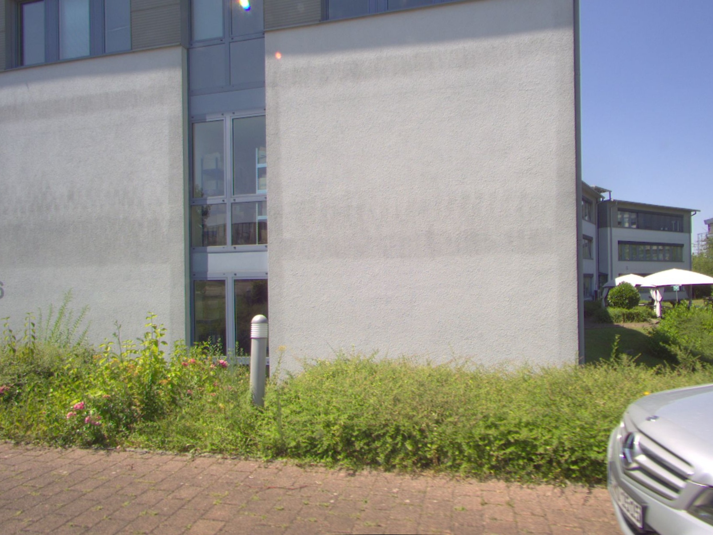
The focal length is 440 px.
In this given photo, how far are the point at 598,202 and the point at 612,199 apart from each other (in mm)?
1302

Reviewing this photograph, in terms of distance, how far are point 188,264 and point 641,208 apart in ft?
158

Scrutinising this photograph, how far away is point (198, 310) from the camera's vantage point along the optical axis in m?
9.83

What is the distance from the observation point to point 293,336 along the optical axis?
866cm

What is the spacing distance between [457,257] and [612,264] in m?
41.1

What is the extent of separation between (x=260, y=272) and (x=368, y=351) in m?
2.75

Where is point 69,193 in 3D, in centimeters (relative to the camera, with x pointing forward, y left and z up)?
(1026, 640, 158)

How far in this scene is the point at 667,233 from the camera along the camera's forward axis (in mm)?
45965

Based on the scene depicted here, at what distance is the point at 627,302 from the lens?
23.3 meters

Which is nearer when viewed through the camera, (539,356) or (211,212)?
(539,356)

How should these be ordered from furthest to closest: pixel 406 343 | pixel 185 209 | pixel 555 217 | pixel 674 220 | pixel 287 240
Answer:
pixel 674 220, pixel 185 209, pixel 287 240, pixel 406 343, pixel 555 217

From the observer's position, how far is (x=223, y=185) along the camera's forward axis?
10039 mm

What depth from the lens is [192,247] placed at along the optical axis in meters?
9.50

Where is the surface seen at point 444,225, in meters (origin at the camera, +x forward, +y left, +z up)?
(7.87, -1.59, 0.73)

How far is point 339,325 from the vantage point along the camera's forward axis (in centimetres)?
836

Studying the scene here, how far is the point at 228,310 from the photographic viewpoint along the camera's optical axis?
9216 millimetres

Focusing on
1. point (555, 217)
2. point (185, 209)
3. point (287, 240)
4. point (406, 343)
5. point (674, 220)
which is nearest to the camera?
point (555, 217)

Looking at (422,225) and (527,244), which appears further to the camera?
(422,225)

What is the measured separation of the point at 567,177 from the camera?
23.8ft

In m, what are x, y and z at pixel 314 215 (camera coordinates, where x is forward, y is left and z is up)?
(8.58, 0.80, 0.97)

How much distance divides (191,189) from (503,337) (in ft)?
22.9

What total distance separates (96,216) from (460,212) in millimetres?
7901

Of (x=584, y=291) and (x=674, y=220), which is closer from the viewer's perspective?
(x=584, y=291)
